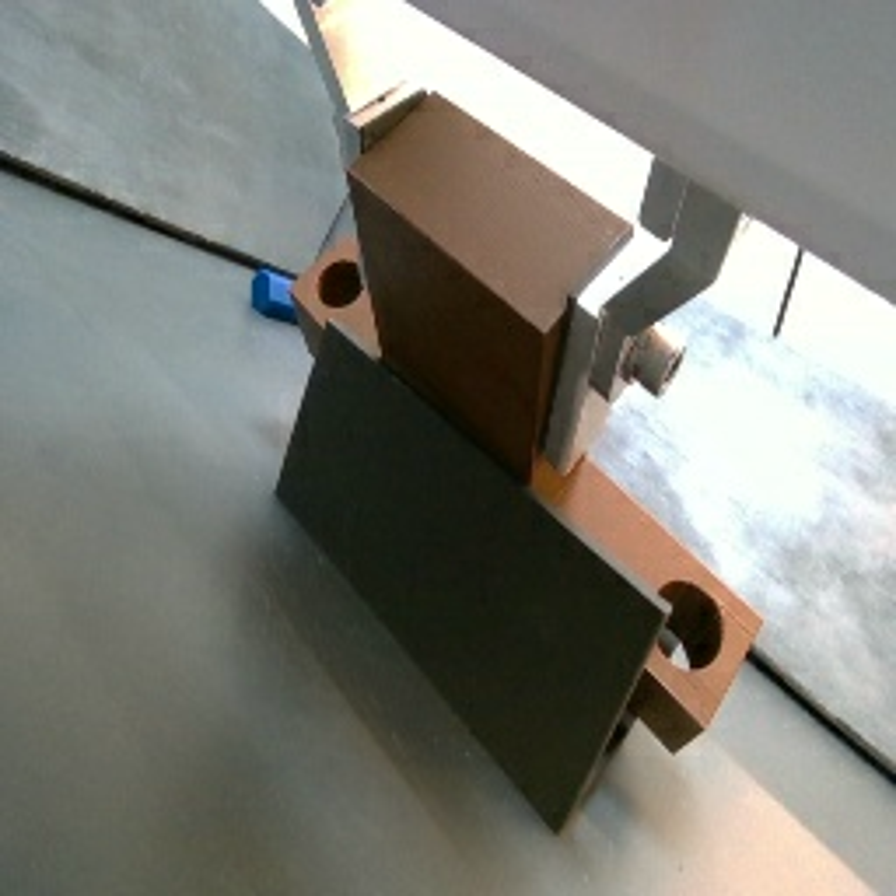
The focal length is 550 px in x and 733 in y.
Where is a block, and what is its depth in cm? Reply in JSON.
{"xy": [474, 253], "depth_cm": 11.5}
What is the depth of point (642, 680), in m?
0.15
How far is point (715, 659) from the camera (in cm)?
14.6
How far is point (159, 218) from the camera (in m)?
0.39
